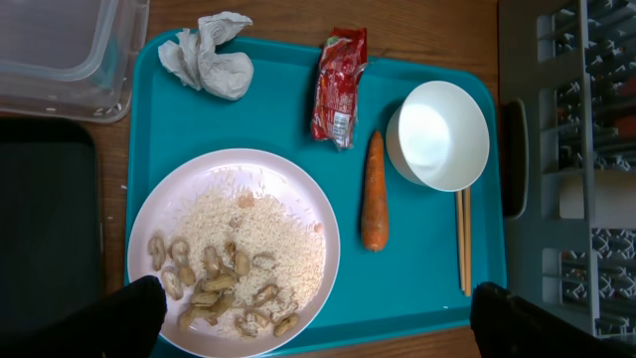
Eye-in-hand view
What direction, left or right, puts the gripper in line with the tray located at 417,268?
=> Right.
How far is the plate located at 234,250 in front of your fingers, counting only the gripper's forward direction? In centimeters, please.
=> 16 centimeters.
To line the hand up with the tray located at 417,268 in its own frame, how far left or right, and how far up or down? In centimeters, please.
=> Right: 11 centimeters, down: 18 centimeters.
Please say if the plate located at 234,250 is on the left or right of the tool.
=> Left.
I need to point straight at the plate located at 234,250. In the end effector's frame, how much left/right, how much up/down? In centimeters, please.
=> Left: 8 centimeters, down: 11 centimeters.
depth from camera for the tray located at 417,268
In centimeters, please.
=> 37 centimeters.
